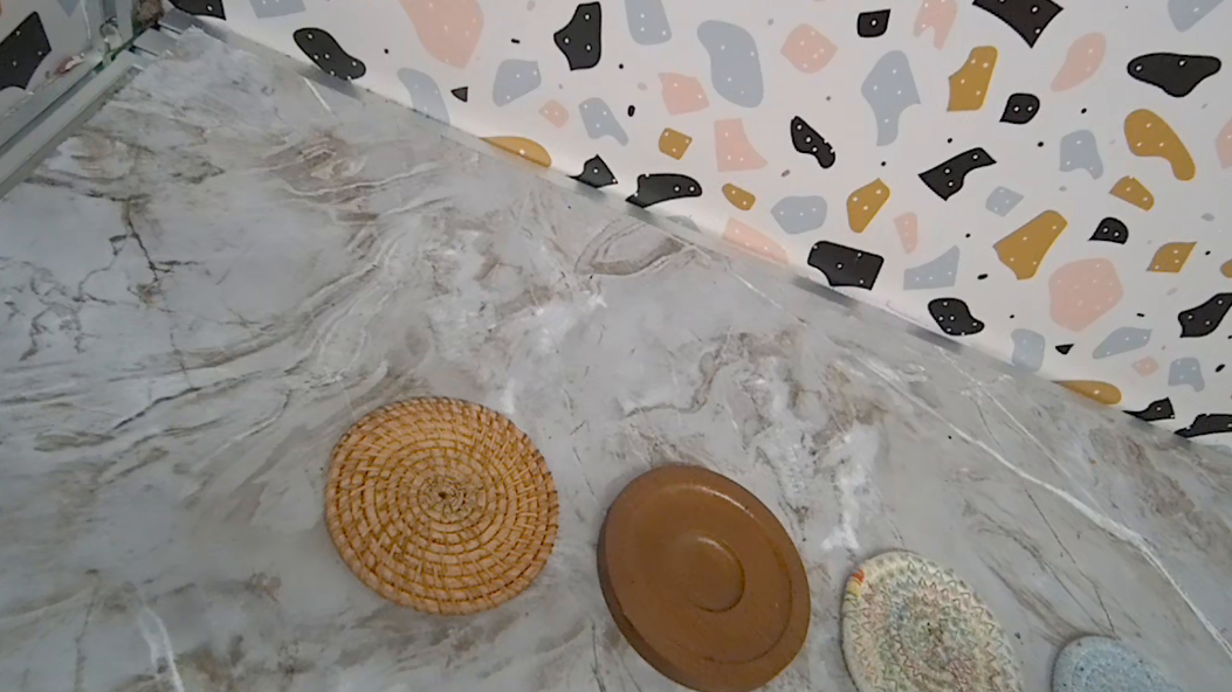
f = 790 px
Depth of the brown disc located at (702, 573) from the viewer? No need to be exact.
Answer:
It's roughly 15 inches from the lens.
the brown disc located at (702, 573), width
No need to be exact.
Answer:
Probably around 4 inches.
